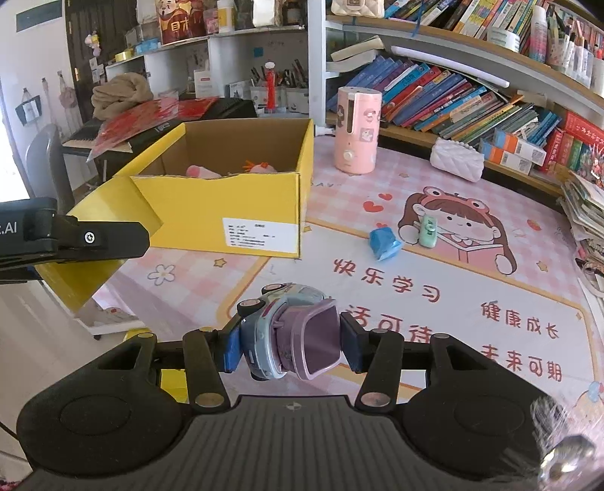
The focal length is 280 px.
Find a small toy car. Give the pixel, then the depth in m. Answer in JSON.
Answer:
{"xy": [281, 334], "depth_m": 0.114}

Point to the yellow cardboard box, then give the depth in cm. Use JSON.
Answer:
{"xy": [226, 203], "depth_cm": 30.8}

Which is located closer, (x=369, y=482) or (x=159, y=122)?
(x=369, y=482)

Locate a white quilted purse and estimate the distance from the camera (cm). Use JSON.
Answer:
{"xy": [456, 158], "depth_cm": 50.8}

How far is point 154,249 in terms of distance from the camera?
0.37 metres

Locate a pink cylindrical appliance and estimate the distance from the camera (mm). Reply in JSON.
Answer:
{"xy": [356, 130], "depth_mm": 469}

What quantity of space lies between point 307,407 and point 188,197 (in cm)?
29.9

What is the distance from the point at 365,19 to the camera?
0.47 m

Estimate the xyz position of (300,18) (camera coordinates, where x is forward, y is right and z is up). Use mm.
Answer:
(605, 23, 667)

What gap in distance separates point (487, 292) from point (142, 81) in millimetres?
1339

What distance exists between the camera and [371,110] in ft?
1.46

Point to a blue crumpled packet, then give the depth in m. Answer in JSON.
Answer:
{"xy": [383, 243], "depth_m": 0.347}

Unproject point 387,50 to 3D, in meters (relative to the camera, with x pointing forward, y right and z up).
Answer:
(0.574, 0.250, 0.528)

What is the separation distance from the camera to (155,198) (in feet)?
1.03

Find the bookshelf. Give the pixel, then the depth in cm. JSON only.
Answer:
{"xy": [472, 98], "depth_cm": 52.1}

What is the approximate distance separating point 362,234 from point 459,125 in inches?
19.36

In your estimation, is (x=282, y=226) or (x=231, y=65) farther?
(x=231, y=65)

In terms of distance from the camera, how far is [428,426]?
4.4 cm

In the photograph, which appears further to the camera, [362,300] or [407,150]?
[407,150]

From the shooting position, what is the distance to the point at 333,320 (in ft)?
0.39

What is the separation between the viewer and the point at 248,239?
0.34 m

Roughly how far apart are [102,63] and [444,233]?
88.00 inches

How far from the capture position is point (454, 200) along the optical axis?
467 mm
